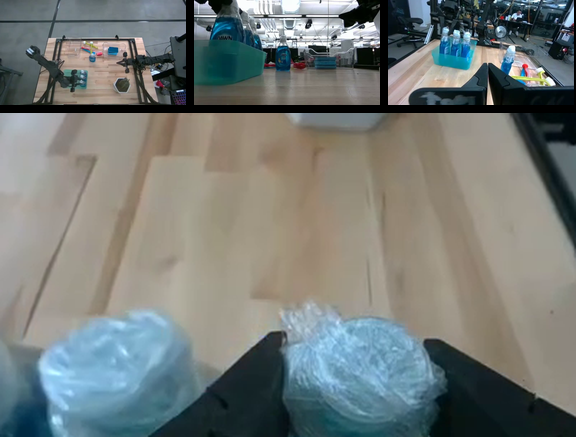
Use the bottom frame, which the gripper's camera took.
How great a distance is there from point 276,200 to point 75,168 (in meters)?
0.164

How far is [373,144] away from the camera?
40.7 cm

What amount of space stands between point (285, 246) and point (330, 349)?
24.2 centimetres

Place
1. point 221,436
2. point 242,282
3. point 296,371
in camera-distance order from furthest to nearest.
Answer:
1. point 242,282
2. point 296,371
3. point 221,436

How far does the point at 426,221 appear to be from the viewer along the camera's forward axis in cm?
34.9

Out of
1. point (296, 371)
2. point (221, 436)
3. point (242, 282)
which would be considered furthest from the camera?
point (242, 282)

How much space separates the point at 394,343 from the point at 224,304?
219 millimetres

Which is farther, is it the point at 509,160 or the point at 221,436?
the point at 509,160

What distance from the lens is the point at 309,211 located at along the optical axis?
0.356 metres

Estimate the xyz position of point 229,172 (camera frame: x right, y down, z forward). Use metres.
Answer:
(-0.047, -0.083, 0.382)

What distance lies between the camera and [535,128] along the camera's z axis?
1.365 ft

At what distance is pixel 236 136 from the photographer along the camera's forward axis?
41.1cm

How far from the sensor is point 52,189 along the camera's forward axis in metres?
0.365

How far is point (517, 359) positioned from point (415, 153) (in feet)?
0.665

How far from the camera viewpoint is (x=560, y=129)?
2.078 ft

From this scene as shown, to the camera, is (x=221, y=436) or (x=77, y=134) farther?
(x=77, y=134)

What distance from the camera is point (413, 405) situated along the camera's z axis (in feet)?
0.275

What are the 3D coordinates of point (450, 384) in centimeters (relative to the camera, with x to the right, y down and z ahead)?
(3.0, 2.0, 8.3)

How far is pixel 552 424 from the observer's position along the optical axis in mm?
63

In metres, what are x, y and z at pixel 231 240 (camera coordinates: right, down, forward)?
(-0.039, -0.025, 0.337)

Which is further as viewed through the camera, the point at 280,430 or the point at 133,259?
the point at 133,259

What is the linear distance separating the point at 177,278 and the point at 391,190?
0.180 metres

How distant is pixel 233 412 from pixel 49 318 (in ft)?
0.867
